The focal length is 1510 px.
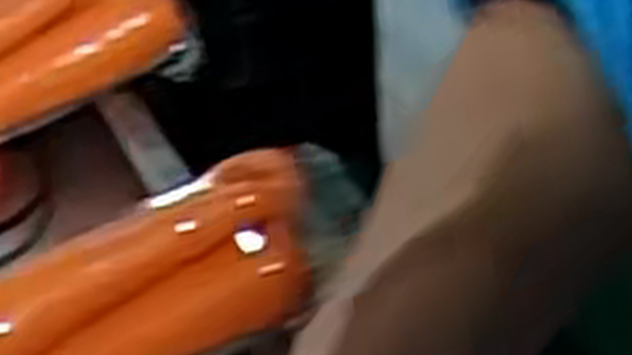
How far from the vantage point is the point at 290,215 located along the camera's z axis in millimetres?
708

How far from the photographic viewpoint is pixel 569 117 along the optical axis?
1.226 ft

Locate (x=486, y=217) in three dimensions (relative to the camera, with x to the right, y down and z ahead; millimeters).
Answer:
(41, 10, 365)

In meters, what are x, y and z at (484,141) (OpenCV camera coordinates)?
(0.042, -0.009, 0.373)

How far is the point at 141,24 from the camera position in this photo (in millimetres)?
848

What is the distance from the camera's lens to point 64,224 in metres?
0.841

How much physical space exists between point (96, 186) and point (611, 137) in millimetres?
523

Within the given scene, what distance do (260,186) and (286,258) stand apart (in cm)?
3.7

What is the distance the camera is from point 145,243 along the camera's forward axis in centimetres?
70.1

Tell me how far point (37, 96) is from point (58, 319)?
18.0 cm

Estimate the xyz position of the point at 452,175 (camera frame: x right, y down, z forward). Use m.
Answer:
(0.034, -0.001, 0.371)

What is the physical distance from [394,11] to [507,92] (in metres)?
0.458

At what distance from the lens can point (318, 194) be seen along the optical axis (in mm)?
728

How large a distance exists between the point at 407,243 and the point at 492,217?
0.022 metres

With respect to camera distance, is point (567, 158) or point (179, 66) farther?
point (179, 66)

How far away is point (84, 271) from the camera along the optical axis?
0.701m

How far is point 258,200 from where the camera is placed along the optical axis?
0.704 m

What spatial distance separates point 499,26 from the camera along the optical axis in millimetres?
396

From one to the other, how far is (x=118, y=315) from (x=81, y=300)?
0.018m
